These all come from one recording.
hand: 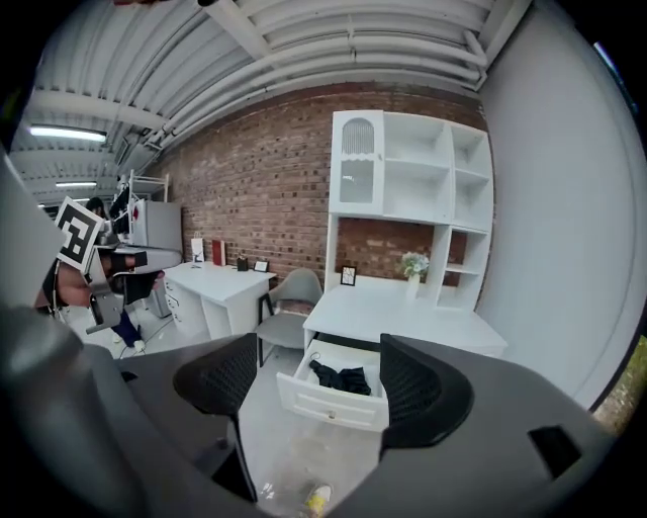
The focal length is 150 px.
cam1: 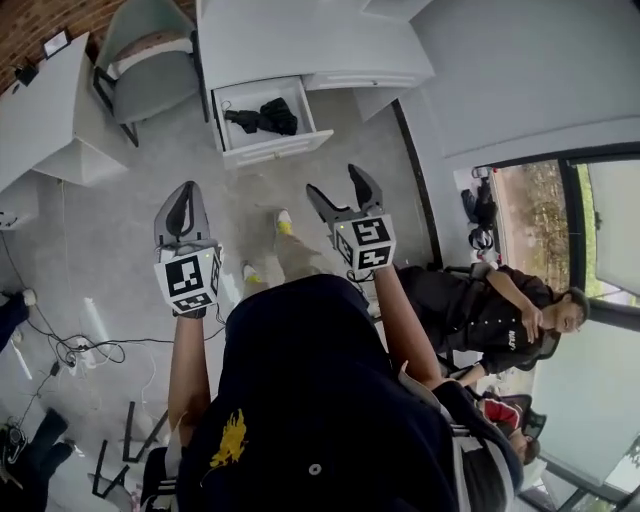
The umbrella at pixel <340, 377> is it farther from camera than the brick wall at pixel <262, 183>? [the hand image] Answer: No
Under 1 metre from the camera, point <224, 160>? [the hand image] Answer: No
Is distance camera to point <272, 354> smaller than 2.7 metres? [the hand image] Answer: Yes
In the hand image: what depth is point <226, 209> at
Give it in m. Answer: 1.42
